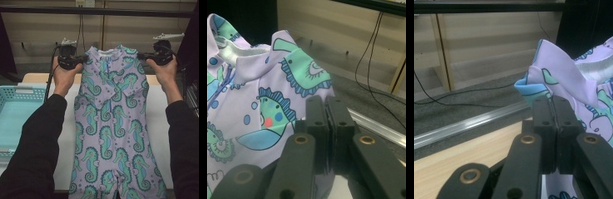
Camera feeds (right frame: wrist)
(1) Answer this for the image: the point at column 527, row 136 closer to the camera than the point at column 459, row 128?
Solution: Yes
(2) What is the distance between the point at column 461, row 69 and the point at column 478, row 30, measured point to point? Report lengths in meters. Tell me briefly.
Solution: I'd say 0.53 m.
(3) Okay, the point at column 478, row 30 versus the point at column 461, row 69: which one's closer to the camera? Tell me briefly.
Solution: Going with the point at column 478, row 30.
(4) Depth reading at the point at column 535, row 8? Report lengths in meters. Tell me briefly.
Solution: That's 0.95 m.
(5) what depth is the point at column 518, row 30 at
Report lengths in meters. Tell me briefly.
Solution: Close to 1.47 m.
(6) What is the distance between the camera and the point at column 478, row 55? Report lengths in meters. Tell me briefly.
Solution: Maybe 1.43 m.
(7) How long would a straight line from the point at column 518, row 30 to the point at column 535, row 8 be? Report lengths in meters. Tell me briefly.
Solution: Just about 0.53 m.
